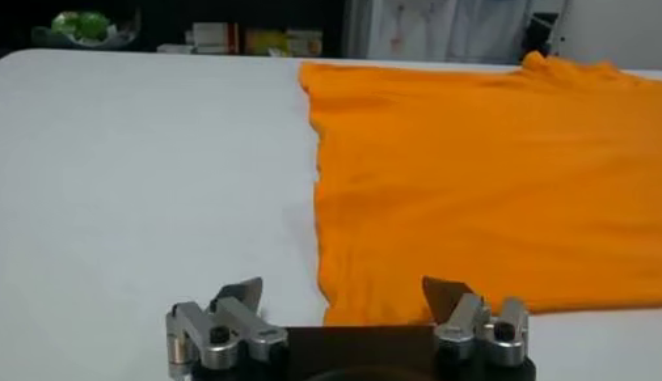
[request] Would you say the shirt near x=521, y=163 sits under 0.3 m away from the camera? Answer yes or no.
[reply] no
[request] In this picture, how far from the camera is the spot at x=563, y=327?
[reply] 0.232 m
